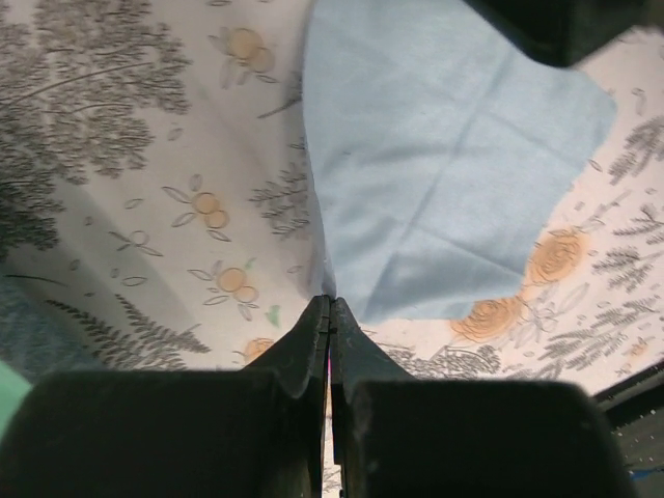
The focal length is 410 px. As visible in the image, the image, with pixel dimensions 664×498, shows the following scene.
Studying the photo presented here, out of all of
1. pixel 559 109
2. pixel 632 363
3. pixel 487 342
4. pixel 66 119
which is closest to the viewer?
pixel 66 119

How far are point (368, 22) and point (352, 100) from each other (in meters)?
0.027

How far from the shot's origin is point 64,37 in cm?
13.2

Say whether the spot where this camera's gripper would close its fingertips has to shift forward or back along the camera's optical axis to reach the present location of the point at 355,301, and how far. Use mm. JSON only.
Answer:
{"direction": "forward", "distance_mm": 45}

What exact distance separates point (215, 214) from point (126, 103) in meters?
0.051

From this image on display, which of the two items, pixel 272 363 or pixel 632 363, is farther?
pixel 632 363

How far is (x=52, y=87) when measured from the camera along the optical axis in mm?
137

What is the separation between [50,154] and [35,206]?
0.075 ft

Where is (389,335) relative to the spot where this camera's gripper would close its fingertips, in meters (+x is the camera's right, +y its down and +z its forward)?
(0.031, 0.023, 0.058)

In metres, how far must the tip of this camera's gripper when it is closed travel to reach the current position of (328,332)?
0.042

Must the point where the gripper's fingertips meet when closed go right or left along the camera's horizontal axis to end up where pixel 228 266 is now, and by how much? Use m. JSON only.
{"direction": "left", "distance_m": 0.044}

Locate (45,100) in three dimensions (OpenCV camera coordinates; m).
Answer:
(-0.100, -0.053, 0.139)

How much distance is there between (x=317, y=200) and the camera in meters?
0.170

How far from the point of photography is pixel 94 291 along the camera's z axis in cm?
17.3

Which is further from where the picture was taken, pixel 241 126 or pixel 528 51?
pixel 241 126

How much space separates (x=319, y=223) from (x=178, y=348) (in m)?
0.091

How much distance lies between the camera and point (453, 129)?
0.164m

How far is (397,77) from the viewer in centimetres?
15.2

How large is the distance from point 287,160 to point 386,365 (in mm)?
101

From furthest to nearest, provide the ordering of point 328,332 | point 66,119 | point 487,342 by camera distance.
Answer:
1. point 487,342
2. point 66,119
3. point 328,332

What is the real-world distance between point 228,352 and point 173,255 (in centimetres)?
5.7

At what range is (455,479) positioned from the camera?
0.094 feet

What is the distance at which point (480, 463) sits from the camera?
2.9cm

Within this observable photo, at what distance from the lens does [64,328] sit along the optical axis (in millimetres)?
179

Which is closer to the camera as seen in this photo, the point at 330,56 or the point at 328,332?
the point at 328,332

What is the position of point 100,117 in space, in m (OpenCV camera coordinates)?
(-0.084, -0.048, 0.144)

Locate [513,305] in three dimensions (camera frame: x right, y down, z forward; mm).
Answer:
(94, 28, 210)
